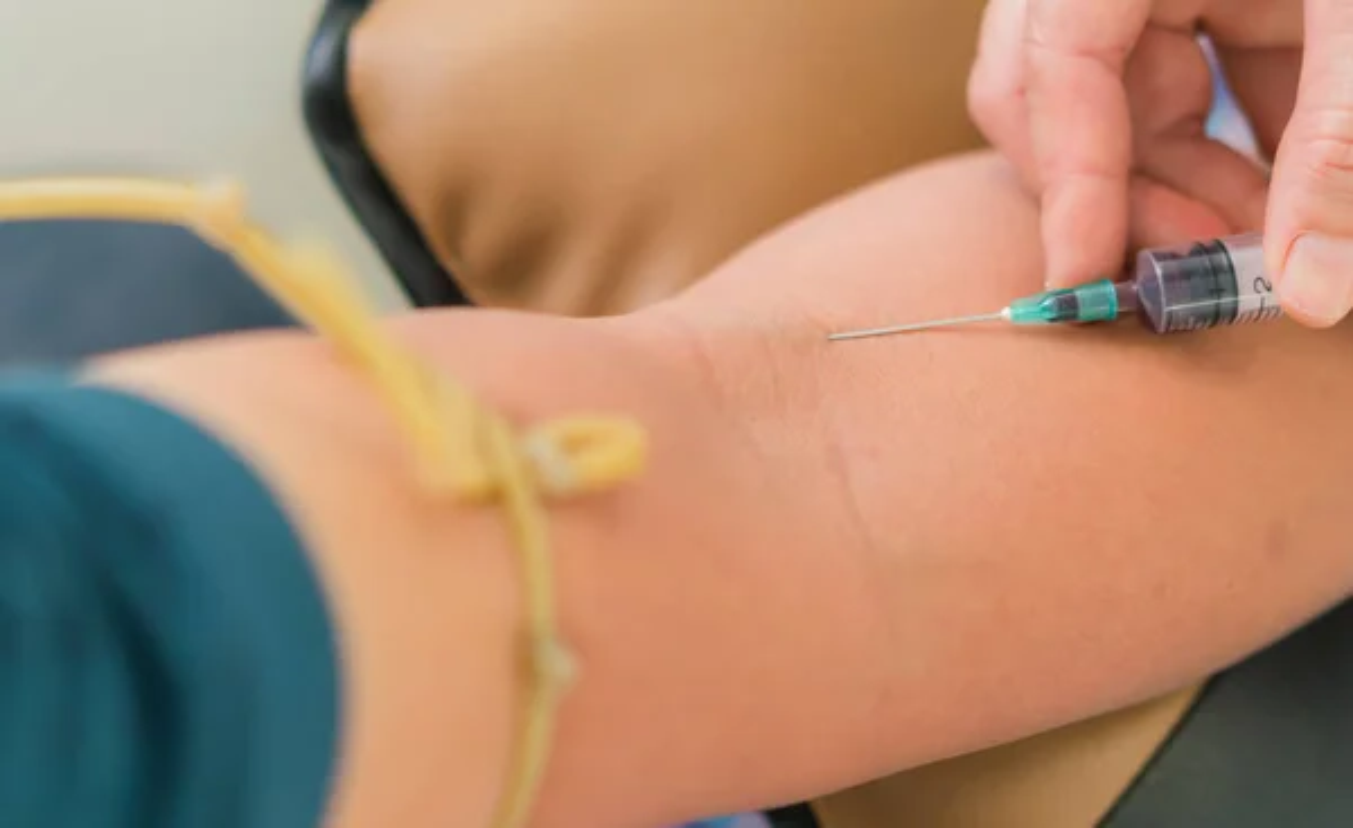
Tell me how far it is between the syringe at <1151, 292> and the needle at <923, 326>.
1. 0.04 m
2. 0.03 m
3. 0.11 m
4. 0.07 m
1
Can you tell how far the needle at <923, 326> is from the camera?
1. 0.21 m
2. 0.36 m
2
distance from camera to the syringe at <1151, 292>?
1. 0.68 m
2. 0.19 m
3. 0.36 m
3
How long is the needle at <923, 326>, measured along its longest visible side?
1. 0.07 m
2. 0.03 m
2
